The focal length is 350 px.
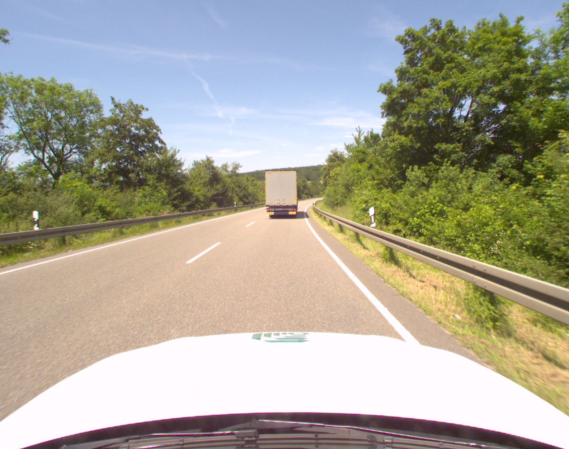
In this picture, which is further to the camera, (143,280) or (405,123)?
(405,123)

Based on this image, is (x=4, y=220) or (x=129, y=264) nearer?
(x=129, y=264)

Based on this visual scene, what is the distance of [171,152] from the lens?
105 feet

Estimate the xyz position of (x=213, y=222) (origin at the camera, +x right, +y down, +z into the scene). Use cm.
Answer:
(-507, -16, 2456)

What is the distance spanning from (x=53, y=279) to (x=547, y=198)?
34.9 ft

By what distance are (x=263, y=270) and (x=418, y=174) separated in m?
9.79

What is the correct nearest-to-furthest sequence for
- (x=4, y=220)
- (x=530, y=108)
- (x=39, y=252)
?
(x=39, y=252)
(x=4, y=220)
(x=530, y=108)

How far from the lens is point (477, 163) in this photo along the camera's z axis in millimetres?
18716

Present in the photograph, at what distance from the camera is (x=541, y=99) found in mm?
14203

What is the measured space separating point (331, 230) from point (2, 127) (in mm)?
38550

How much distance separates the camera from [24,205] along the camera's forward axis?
14257mm

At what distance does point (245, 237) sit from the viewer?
14.7 m

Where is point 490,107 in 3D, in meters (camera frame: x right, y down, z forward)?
(8.88, -5.01, 15.05)

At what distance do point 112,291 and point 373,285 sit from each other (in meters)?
4.51

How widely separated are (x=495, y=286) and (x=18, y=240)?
37.1ft

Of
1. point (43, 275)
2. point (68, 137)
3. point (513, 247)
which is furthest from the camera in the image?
point (68, 137)

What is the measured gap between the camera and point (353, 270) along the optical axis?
766 cm

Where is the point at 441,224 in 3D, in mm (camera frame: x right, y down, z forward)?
(5565, -27, 12678)

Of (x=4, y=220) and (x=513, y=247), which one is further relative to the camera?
(x=4, y=220)

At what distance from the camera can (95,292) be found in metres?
5.96

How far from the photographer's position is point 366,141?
38.2m

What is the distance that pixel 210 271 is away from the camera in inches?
302

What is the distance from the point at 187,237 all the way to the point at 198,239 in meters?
1.27
